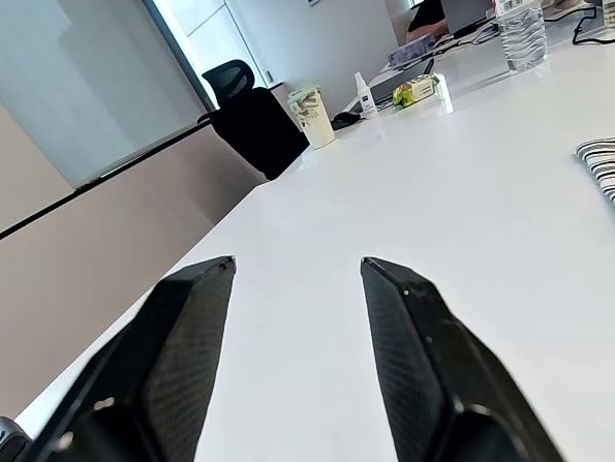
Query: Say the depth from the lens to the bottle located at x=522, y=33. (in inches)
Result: 22.5 inches
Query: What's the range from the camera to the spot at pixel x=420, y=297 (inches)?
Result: 2.6 inches
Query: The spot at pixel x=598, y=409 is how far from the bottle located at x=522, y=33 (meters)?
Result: 0.663 meters
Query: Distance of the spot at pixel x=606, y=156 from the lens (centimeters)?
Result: 26.5 centimeters
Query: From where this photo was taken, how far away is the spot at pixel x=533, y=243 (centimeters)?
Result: 22.8 centimeters
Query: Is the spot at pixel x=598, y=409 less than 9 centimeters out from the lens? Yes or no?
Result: no
